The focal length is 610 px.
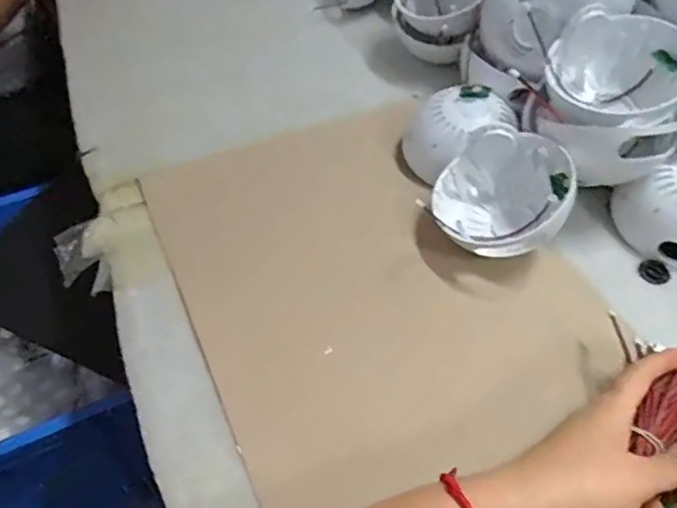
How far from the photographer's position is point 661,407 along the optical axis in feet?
1.30

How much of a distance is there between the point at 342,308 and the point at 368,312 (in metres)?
0.02

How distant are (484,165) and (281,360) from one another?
25.0cm

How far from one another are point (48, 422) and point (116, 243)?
26.3 centimetres

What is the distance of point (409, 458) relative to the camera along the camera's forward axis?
0.44 meters

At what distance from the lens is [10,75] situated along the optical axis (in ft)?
3.19

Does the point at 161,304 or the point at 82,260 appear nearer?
the point at 161,304

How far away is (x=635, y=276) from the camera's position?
0.52 m

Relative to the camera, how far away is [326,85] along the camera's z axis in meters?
0.77

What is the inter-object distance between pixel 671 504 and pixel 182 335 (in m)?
0.35

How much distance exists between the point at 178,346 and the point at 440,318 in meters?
0.21

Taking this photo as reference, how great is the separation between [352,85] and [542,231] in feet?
1.25

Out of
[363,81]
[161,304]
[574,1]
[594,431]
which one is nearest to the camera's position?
[594,431]

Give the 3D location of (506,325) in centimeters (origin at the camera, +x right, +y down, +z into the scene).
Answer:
(13.6, 5.8, 49.6)

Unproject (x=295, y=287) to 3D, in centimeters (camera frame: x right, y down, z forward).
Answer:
(-3.7, 2.8, 51.5)

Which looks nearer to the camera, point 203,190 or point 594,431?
point 594,431

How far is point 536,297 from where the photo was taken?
50.5cm

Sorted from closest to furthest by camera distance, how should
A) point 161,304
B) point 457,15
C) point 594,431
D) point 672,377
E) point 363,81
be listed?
1. point 594,431
2. point 672,377
3. point 161,304
4. point 457,15
5. point 363,81

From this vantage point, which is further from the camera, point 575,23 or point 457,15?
point 457,15

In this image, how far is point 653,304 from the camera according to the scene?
0.51 m

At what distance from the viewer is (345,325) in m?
0.50

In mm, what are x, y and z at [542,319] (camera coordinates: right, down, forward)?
(165, 53, 494)

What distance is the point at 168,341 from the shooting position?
45.7 centimetres
